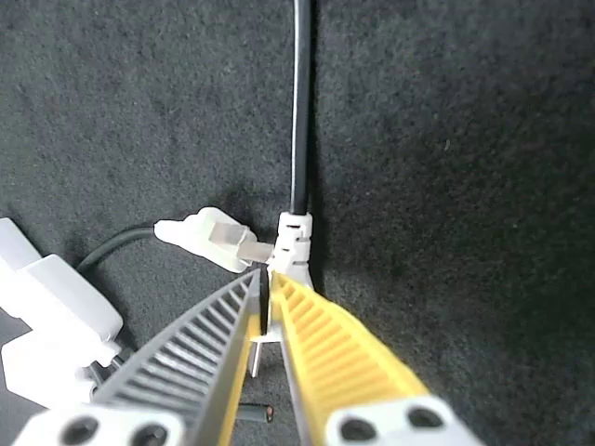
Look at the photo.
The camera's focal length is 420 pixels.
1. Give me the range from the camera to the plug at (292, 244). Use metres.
0.133 m
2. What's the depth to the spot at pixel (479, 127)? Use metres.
0.105 m
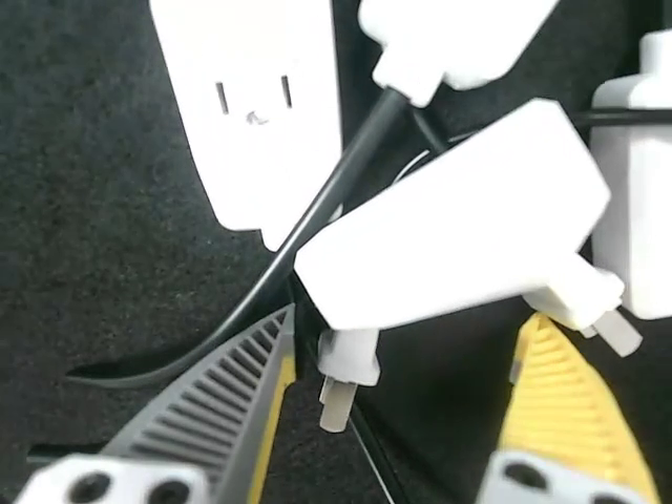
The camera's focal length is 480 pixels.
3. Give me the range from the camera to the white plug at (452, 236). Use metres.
0.095 m
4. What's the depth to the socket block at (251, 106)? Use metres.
0.103 m
